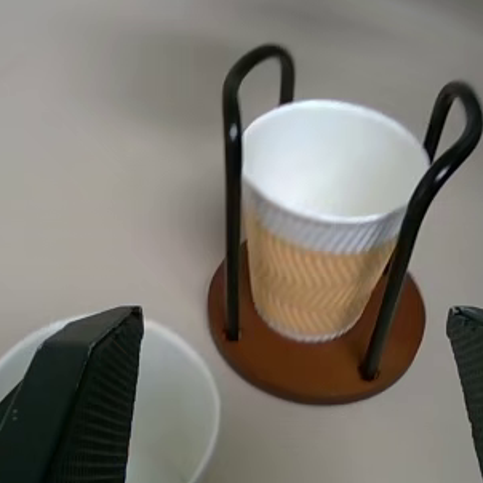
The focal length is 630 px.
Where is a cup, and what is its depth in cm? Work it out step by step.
Location: (333, 171)
Endpoints: (264, 320), (354, 106)
Size in pixels = √((354 − 264)² + (320 − 106)²) = 232 px
Physical size ≈ 10.2 cm
Distance from the camera = focal length × physical size / size in pixels = 630 × 10.2 / 232 = 27.7 cm
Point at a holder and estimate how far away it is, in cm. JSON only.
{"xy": [341, 371], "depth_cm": 28.3}
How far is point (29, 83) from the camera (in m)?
0.433
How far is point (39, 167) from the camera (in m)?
0.379
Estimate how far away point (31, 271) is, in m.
0.328
